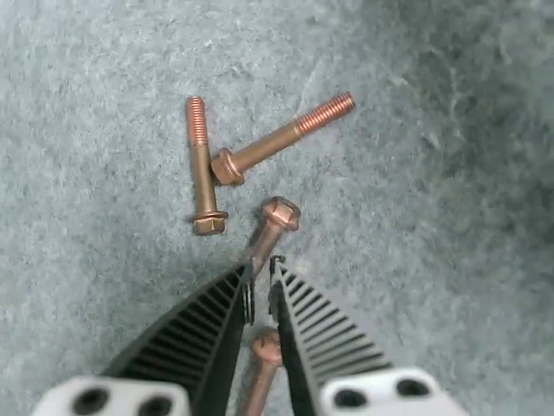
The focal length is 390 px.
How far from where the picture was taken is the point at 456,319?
0.539 ft

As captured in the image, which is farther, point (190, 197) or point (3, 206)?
point (3, 206)

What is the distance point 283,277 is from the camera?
4.53 inches

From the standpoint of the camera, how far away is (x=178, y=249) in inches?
8.50

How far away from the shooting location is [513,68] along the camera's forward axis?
0.16 metres

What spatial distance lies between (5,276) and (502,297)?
29.7 centimetres

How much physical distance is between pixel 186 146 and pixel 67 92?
101 mm

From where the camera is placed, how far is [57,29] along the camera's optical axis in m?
0.26

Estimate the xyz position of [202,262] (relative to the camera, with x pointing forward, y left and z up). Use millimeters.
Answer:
(210, 40, -29)

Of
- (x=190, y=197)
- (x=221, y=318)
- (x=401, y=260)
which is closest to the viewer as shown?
(x=221, y=318)

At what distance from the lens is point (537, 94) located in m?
0.16

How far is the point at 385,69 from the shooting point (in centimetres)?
18.0

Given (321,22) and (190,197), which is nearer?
(321,22)

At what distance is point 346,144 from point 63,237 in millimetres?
186

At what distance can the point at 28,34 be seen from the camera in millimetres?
270

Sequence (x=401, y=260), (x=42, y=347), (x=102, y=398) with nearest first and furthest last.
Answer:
(x=102, y=398)
(x=401, y=260)
(x=42, y=347)

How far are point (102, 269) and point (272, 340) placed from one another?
11.8 cm

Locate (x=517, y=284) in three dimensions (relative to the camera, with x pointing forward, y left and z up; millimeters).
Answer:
(157, -96, -31)

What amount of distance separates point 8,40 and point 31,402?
25.0cm

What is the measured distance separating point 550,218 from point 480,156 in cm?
3.6

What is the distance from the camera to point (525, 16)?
0.16 metres

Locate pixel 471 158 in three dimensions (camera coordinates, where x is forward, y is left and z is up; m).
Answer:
(0.165, -0.082, 0.021)
